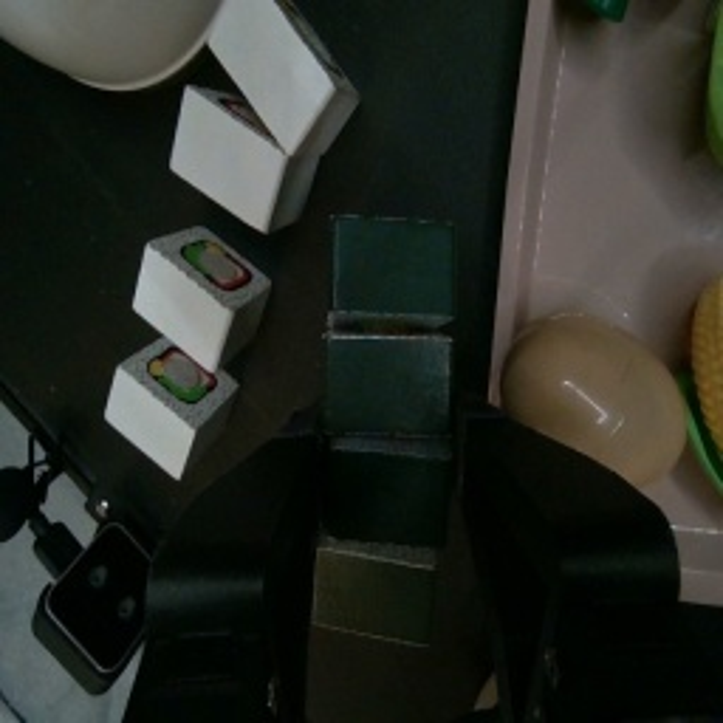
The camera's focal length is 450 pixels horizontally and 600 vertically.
The estimated depth of the surface at column 540, row 193 from the camera is 15.4 centimetres.
Seen from the camera, the surface at column 365, row 108 lies at a depth of 16.4 centimetres.
The estimated distance from the surface at column 602, row 374 to the surface at column 577, row 168 is 5.6 centimetres.
